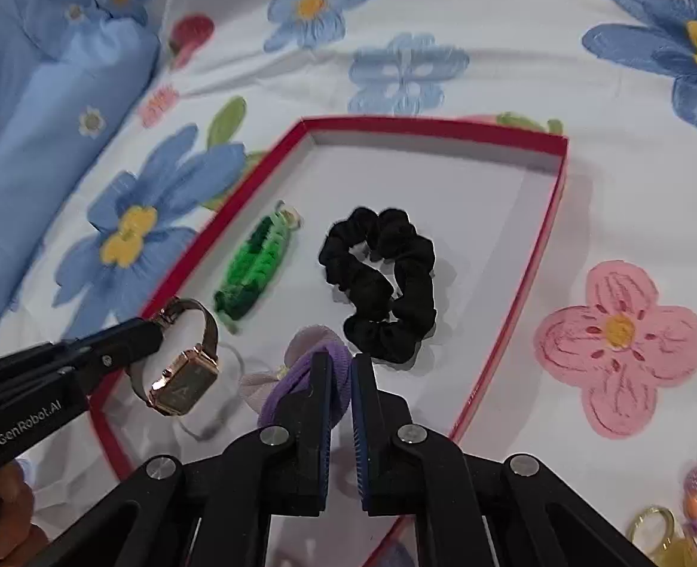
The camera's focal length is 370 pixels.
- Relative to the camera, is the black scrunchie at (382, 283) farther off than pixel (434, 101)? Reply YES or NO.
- NO
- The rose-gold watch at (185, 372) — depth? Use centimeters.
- 15.5 cm
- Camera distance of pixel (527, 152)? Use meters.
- 0.187 m
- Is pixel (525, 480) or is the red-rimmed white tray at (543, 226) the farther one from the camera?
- The red-rimmed white tray at (543, 226)
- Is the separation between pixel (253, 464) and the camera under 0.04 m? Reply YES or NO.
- NO
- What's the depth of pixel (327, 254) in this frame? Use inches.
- 7.9 in
